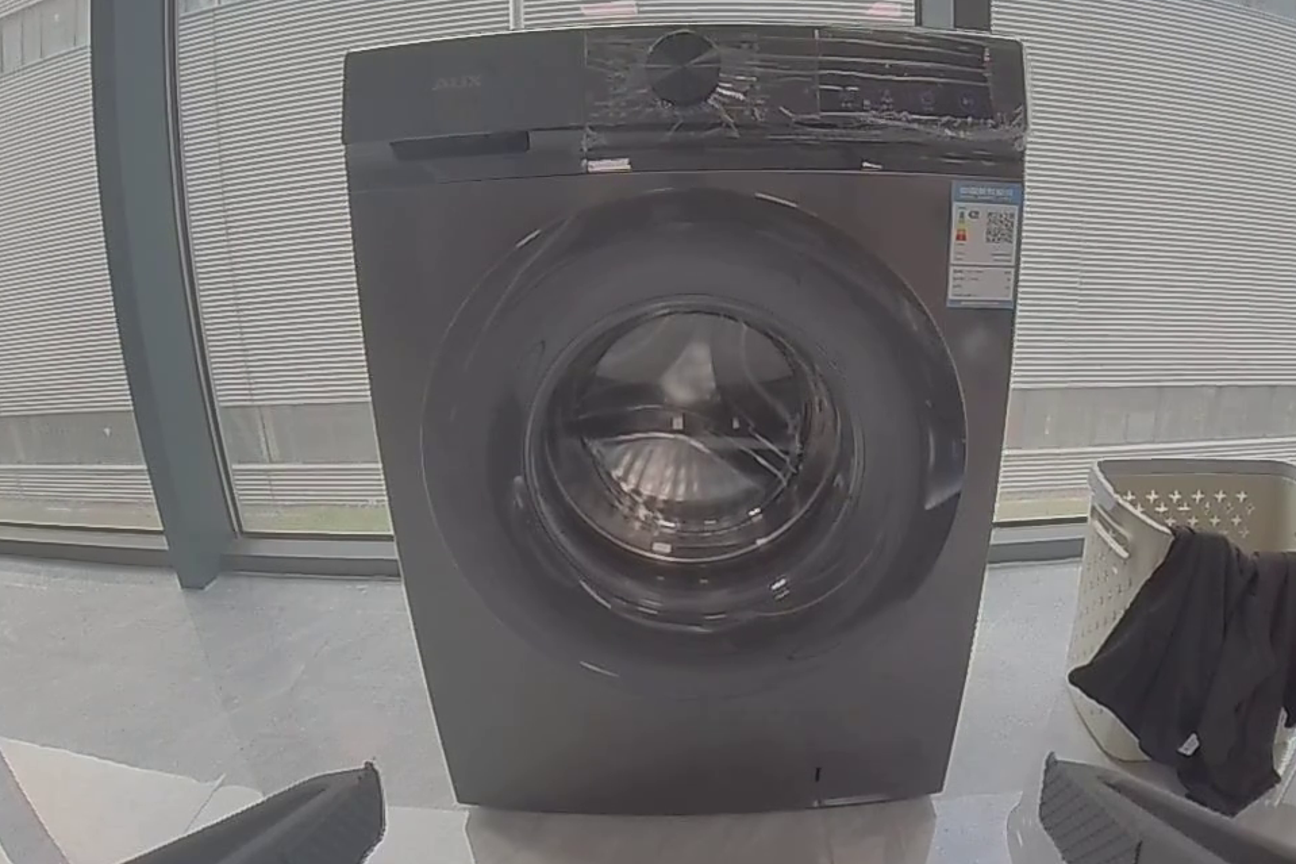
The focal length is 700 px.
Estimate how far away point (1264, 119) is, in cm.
111.3
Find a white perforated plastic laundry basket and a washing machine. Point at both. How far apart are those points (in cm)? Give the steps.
White perforated plastic laundry basket: pixel (1269, 506), depth ≈ 87.1 cm
Washing machine: pixel (684, 290), depth ≈ 57.4 cm
Difference across the image ≈ 90.2 cm
Depth difference = 87.1 - 57.4 = 29.7 cm
Total distance = √(difference across the image² + depth difference²) = √(90.2² + 29.7²) = 95.0 cm
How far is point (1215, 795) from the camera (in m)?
0.673
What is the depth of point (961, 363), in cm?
59.5
